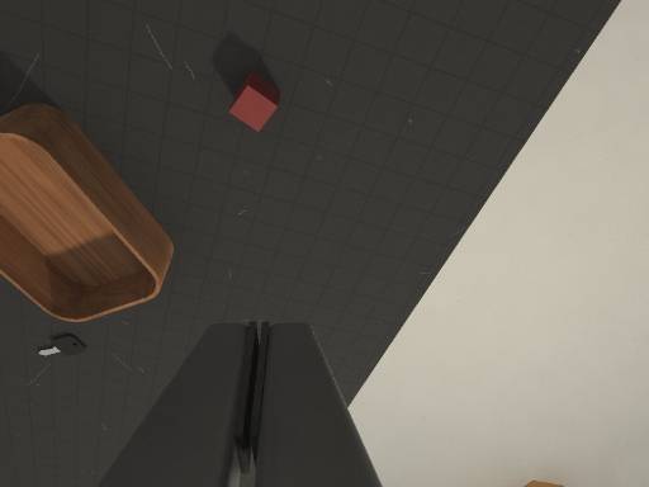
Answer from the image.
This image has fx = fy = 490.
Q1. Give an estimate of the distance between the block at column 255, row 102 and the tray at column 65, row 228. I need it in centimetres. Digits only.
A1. 18.6

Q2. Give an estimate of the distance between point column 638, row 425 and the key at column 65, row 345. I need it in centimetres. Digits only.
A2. 231.2

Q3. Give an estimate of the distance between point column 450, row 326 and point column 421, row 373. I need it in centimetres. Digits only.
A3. 27.1

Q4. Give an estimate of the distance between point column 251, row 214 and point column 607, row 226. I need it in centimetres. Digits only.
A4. 131.8

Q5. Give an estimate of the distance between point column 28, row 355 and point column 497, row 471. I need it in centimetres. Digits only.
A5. 234.7

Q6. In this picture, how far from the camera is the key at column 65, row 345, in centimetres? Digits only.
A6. 44.9

